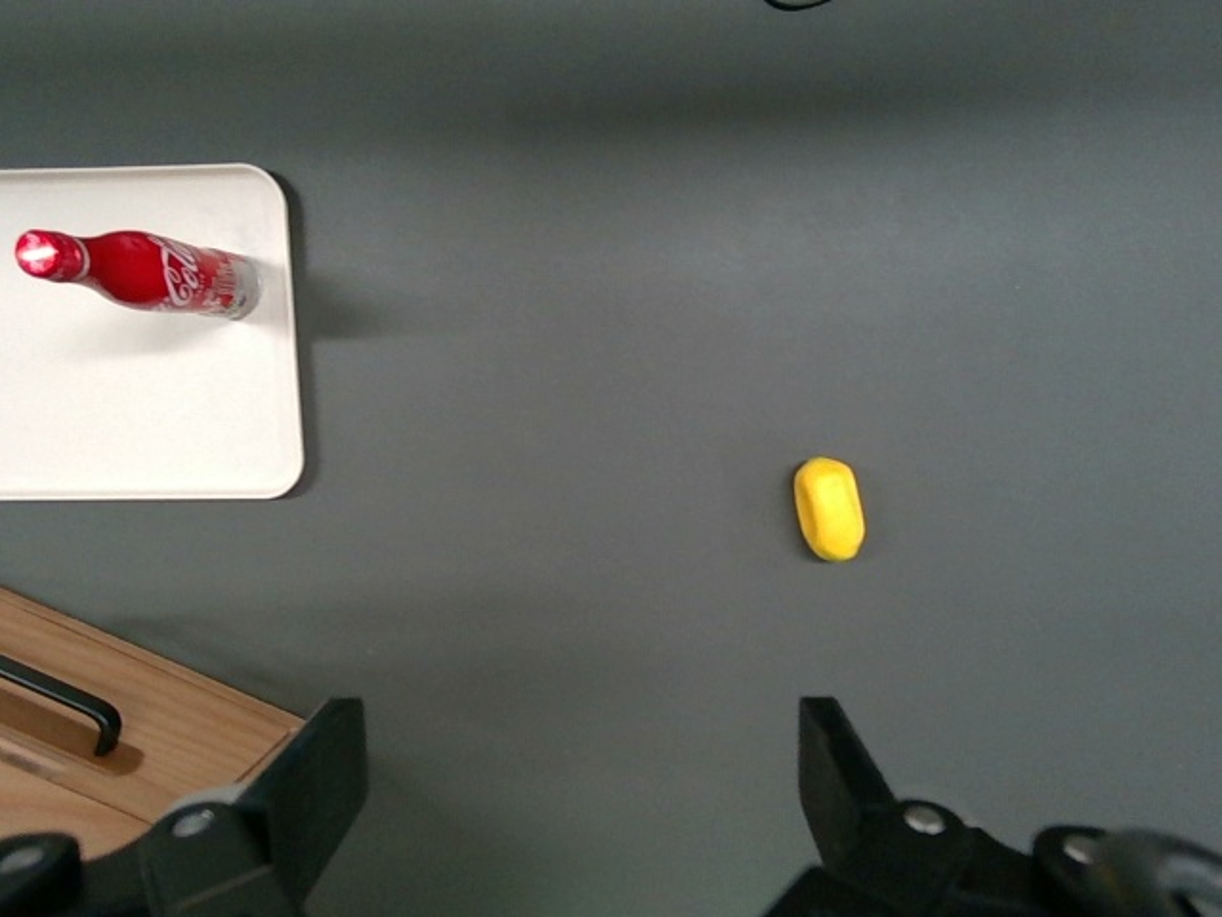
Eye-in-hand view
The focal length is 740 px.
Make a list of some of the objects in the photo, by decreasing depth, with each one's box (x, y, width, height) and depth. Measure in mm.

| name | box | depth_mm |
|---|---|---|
| white tray | [0, 164, 304, 337] | 609 |
| wooden drawer box | [0, 588, 302, 270] | 560 |
| yellow object | [794, 457, 71, 105] | 550 |
| red bottle | [15, 229, 243, 90] | 462 |

